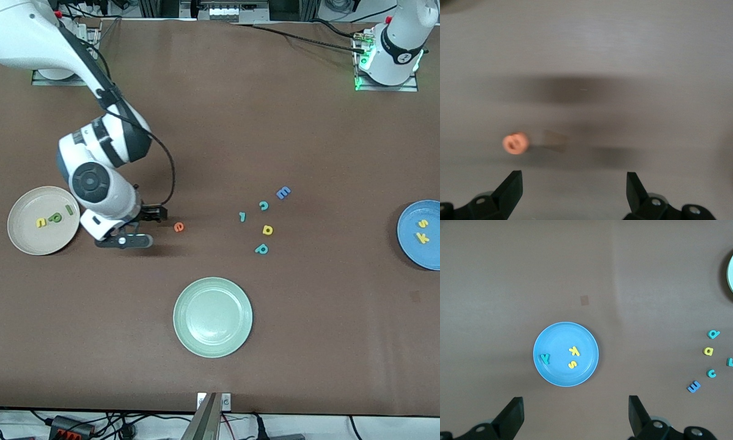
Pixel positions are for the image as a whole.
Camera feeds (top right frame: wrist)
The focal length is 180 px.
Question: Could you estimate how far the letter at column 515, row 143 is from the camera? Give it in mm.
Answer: 207 mm.

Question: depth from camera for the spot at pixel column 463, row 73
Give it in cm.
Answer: 19.6 cm.

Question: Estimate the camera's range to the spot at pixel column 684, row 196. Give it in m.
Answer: 0.221 m.

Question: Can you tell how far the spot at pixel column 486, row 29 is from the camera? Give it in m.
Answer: 0.184 m.

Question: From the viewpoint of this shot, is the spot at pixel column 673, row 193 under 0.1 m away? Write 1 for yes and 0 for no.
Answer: 0

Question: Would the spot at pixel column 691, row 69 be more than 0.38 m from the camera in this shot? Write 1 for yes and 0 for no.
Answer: 0

